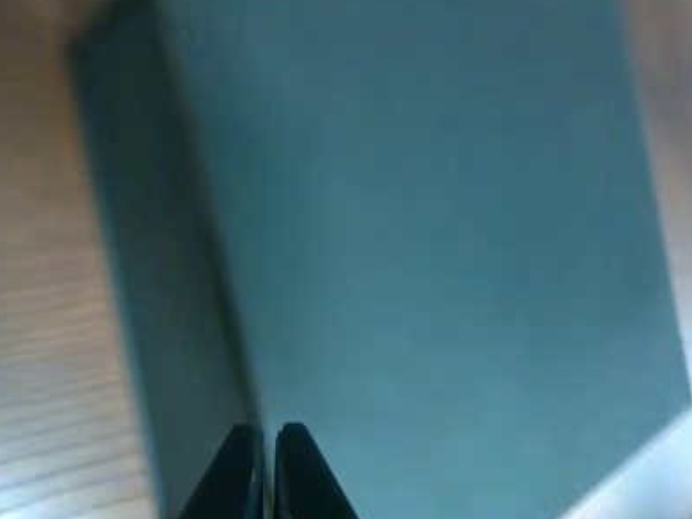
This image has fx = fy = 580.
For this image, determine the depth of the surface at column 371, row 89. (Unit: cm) 15.9 centimeters
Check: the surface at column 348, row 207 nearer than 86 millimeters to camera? no
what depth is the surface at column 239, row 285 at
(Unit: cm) 13.1 centimeters
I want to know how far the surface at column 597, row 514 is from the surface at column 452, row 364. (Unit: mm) 334 millimeters
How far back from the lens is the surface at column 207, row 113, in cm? 12.9 centimeters
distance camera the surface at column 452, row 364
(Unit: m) 0.171 meters
